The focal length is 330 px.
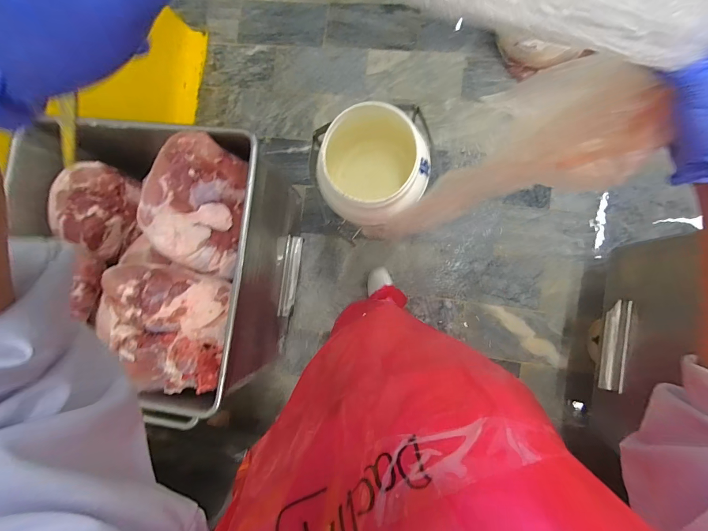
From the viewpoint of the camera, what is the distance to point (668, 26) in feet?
0.592

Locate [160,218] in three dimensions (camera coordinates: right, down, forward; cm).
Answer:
(-43.0, -10.4, 74.0)

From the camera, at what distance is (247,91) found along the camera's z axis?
1507 mm

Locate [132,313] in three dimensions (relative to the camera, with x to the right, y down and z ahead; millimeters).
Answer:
(-473, 103, 708)

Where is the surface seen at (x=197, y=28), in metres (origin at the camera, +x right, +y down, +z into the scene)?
(-0.729, -1.103, 1.548)

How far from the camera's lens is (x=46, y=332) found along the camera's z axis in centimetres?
19.7

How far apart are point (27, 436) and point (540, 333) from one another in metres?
1.451

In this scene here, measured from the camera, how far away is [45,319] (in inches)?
7.84

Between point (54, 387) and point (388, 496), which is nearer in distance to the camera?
point (388, 496)

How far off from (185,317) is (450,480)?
0.725 m

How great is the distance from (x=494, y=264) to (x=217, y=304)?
3.455 ft

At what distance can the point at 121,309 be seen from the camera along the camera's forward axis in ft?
2.315

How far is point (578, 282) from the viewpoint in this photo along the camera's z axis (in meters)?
1.297

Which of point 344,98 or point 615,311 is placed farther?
point 344,98

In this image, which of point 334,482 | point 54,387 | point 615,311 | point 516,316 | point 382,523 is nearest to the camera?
point 382,523

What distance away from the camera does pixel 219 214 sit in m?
0.808

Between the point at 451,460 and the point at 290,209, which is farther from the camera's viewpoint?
the point at 290,209

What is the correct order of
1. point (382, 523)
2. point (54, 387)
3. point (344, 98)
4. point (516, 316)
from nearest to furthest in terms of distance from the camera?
1. point (382, 523)
2. point (54, 387)
3. point (516, 316)
4. point (344, 98)

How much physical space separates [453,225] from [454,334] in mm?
446

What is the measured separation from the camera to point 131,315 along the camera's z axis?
27.81 inches

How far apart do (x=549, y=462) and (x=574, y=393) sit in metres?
1.392

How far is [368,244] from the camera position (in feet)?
4.545

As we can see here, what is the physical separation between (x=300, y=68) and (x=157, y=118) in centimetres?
70.2
